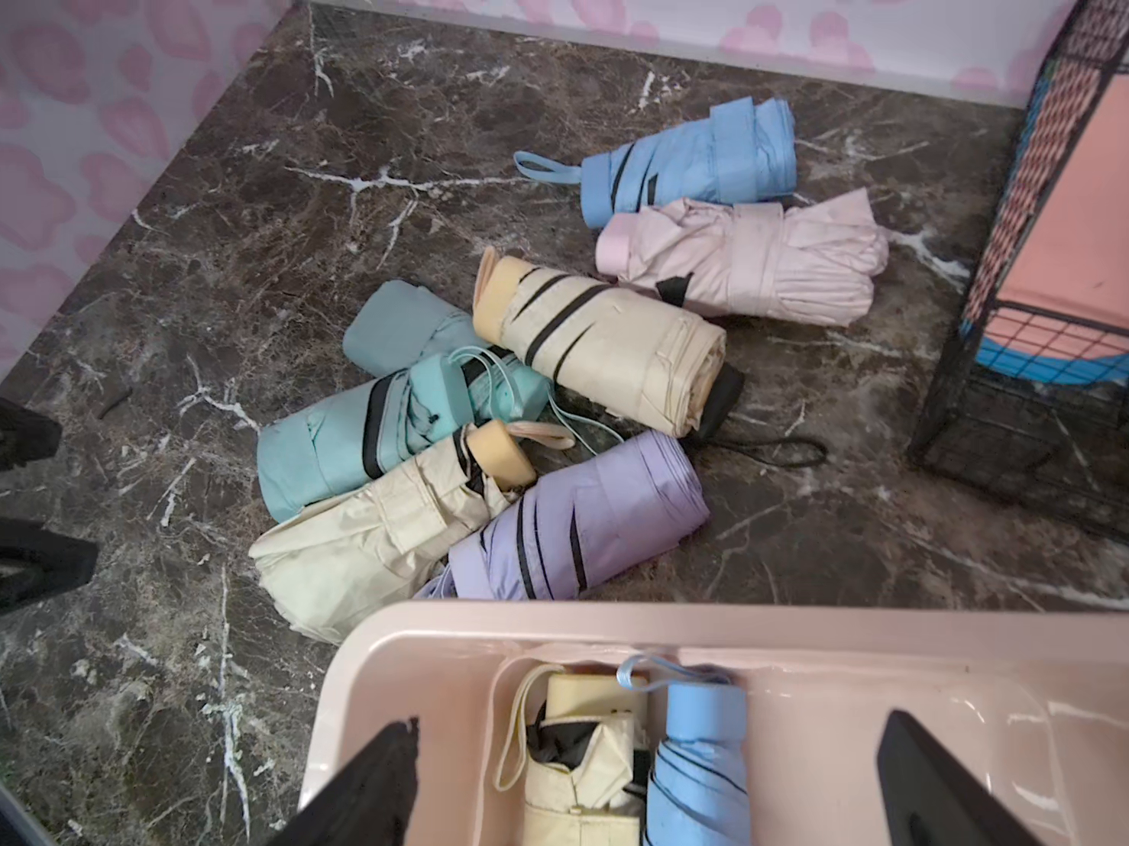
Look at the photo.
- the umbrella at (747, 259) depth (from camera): 12 inches
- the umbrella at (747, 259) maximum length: 7 inches
